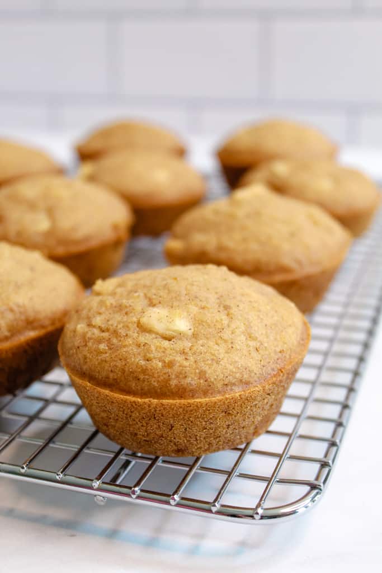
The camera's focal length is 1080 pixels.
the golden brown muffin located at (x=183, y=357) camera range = 0.304 meters
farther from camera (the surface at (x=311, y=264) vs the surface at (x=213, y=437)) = the surface at (x=311, y=264)
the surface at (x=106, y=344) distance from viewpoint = 0.312 meters
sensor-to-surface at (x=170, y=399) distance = 0.302 meters
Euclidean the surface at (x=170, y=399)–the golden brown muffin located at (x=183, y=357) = 0.012 meters
